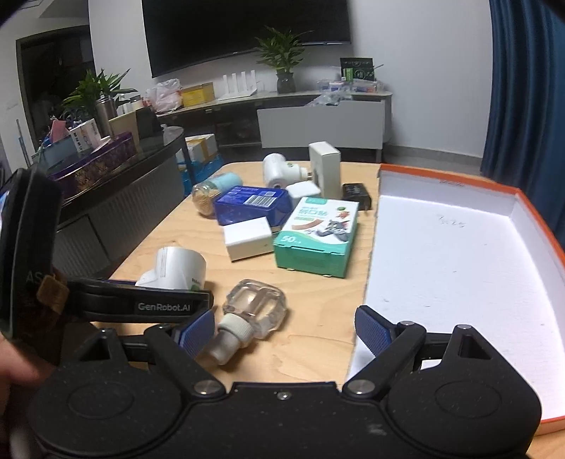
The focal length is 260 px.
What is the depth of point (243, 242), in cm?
26.1
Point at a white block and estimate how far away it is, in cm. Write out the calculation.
Pixel: (250, 238)
Edges: (225, 244), (271, 233)
Size in pixels = sqrt((271 - 225)**2 + (244 - 233)**2) = 47 px
Physical size ~ 4.8 cm
Depth = focal length * physical size / size in pixels = 260 * 4.8 / 47 = 26.6 cm
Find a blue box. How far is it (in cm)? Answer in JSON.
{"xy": [238, 204], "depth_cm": 30.5}
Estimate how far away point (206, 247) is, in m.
0.30
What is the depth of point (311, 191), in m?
0.32
